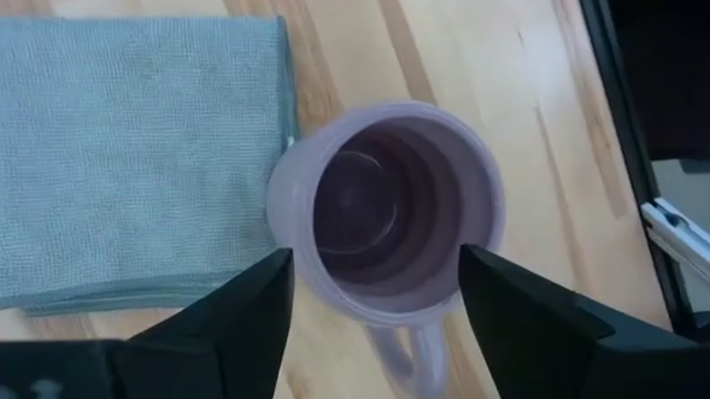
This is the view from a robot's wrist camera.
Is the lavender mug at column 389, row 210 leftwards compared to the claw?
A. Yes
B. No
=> B
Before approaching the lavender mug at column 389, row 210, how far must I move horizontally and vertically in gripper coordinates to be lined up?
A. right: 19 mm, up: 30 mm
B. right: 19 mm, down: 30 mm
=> B
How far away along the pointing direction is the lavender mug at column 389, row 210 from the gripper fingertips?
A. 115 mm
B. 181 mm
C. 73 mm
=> A
